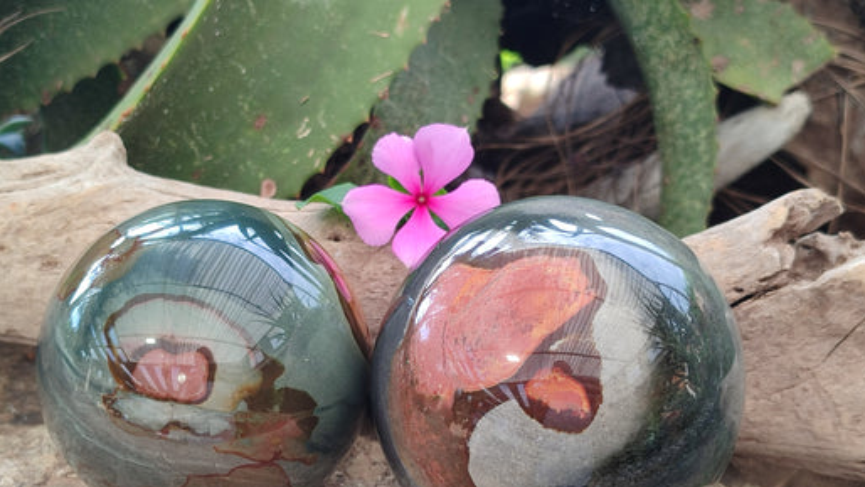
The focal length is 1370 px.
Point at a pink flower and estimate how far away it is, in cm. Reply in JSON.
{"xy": [419, 191], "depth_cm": 36.1}
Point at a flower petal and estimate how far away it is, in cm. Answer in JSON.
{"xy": [376, 211], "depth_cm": 36.2}
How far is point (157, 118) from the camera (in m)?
0.41
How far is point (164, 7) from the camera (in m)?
0.43
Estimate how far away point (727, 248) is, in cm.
36.5
